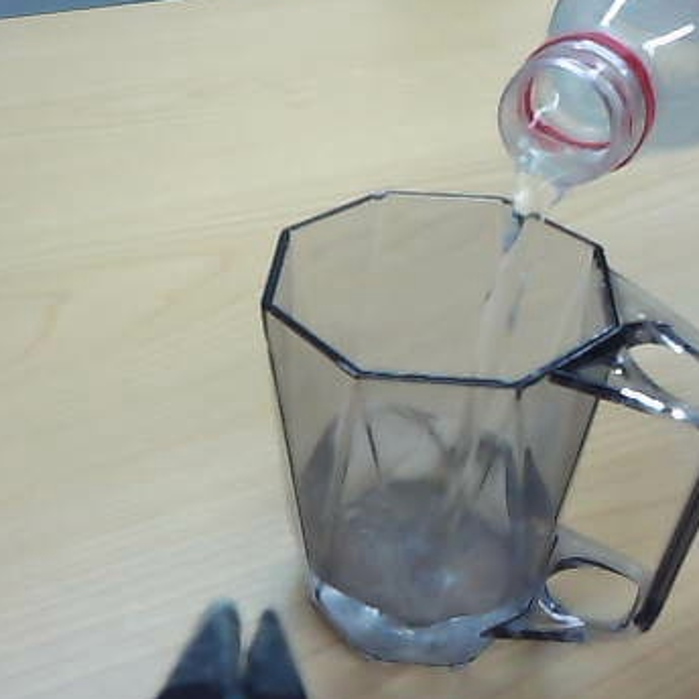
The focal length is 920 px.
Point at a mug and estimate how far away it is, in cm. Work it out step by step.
Pixel: (450, 338)
Endpoints: (476, 195), (551, 638)
Size in the image = sqrt((551 - 476)**2 + (638 - 195)**2) = 449 px
Physical size ~ 11.4 cm
Depth = focal length * physical size / size in the image = 920 * 11.4 / 449 = 23.4 cm
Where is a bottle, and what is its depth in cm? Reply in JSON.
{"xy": [671, 43], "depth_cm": 20.9}
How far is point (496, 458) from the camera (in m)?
0.194
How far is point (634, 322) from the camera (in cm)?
20.0
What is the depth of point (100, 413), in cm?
32.1
